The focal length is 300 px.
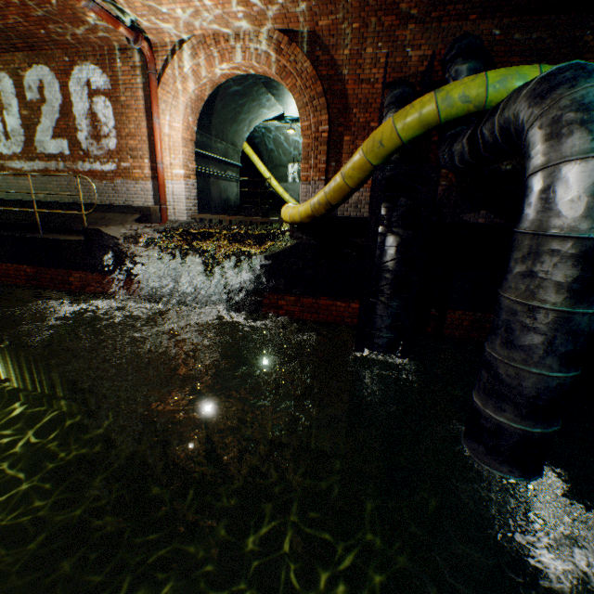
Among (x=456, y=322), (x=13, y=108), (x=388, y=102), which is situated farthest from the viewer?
(x=13, y=108)

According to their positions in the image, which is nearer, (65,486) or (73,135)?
(65,486)

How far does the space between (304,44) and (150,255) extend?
18.4ft

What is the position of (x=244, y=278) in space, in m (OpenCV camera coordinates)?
(-1.01, -0.35, 5.75)

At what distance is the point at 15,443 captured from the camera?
7.10 meters

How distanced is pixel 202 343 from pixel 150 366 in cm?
145

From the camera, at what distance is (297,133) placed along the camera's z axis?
14875 mm

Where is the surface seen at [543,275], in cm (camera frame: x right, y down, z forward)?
(173, -15, 209)

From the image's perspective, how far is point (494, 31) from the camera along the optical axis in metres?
5.71

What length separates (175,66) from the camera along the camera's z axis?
701cm

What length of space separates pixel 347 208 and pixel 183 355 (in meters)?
5.23

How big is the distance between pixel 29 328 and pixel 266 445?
21.8ft

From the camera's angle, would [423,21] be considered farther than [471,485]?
Yes

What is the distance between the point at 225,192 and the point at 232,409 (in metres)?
8.49

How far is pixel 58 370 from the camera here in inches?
304

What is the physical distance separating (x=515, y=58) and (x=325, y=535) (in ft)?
32.1

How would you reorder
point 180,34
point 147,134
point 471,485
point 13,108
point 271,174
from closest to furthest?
point 471,485 < point 180,34 < point 147,134 < point 13,108 < point 271,174

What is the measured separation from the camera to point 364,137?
263 inches

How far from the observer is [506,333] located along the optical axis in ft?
7.70

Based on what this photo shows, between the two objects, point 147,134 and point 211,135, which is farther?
point 211,135

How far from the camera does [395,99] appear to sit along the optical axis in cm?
548

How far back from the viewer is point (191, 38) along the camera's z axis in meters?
6.76

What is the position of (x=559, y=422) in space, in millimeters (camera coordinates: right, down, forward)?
(2093, 1004, 2371)
